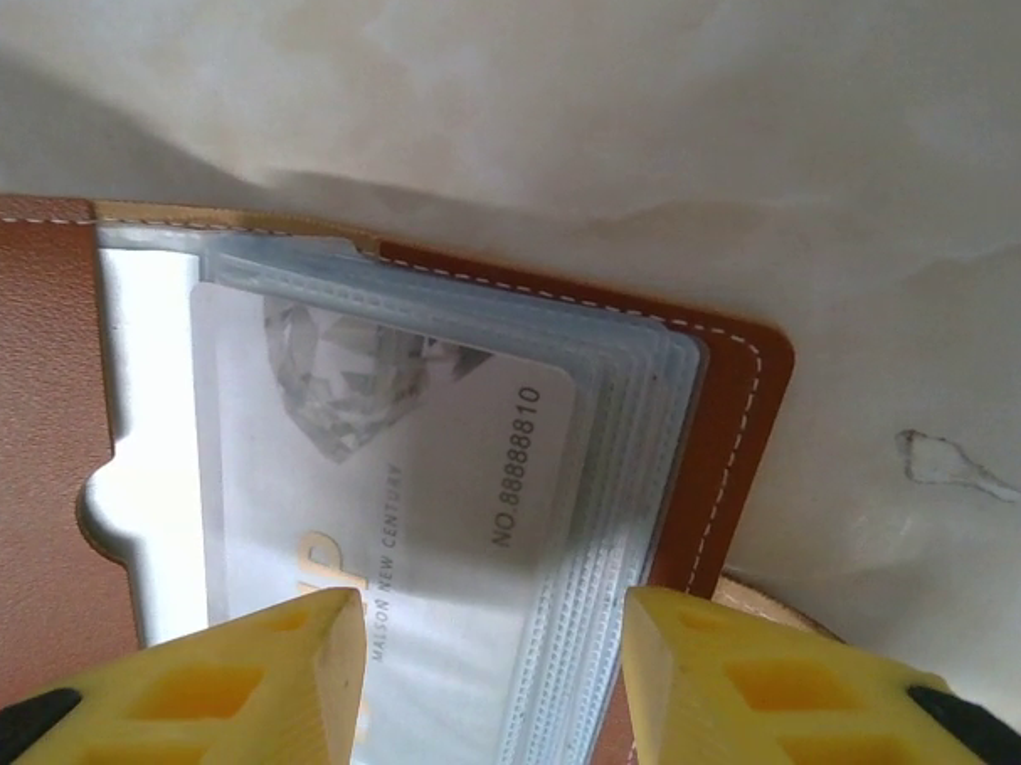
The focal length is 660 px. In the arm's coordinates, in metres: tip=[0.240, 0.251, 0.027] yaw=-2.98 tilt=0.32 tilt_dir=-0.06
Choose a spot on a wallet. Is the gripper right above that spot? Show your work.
Wallet: pixel (42, 612)
Where the gripper would land: (504, 595)
Gap right in the image ~ -0.085 m
Gap up in the image ~ -0.019 m
Image right, in the arm's axes = (cos(yaw), sin(yaw)) = (cos(-2.98), sin(-2.98)) = (-0.987, -0.161)
Image up, in the arm's axes = (-sin(yaw), cos(yaw)) = (0.161, -0.987)
Move = gap right * image right + gap up * image up = -0.085 * (-0.987, -0.161) + (-0.019) * (0.161, -0.987) = (0.081, 0.032) m
Goal = tip + move = (0.240, 0.251) + (0.081, 0.032) = (0.321, 0.283) m
Length of the move = sqrt(0.081**2 + 0.032**2) = 0.087 m
Lined up (within 0.02 m)? 0.087 >= 0.02, so no
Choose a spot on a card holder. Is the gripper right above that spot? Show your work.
Card holder: pixel (749, 357)
Where the gripper would land: (504, 595)
Gap right in the image ~ 0.030 m
Gap up in the image ~ 0.037 m
Image right, in the arm's axes = (cos(yaw), sin(yaw)) = (cos(-2.98), sin(-2.98)) = (-0.987, -0.161)
Image up, in the arm's axes = (-sin(yaw), cos(yaw)) = (0.161, -0.987)
Move = gap right * image right + gap up * image up = 0.030 * (-0.987, -0.161) + 0.037 * (0.161, -0.987) = (-0.024, -0.041) m
Goal = tip + move = (0.240, 0.251) + (-0.024, -0.041) = (0.216, 0.210) m
Length of the move = sqrt((-0.024)**2 + (-0.041)**2) = 0.048 m
Lined up (within 0.02 m)? 0.048 >= 0.02, so no
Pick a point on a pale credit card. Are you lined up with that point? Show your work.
Pale credit card: pixel (382, 461)
Where the gripper would land: (504, 595)
Gap right in the image ~ -0.017 m
Gap up in the image ~ 0.020 m
Image right, in the arm's axes = (cos(yaw), sin(yaw)) = (cos(-2.98), sin(-2.98)) = (-0.987, -0.161)
Image up, in the arm's axes = (-sin(yaw), cos(yaw)) = (0.161, -0.987)
Move = gap right * image right + gap up * image up = -0.017 * (-0.987, -0.161) + 0.020 * (0.161, -0.987) = (0.020, -0.017) m
Goal = tip + move = (0.240, 0.251) + (0.020, -0.017) = (0.260, 0.234) m
Length of the move = sqrt(0.020**2 + (-0.017)**2) = 0.026 m
Lined up (within 0.02 m)? 0.026 >= 0.02, so no
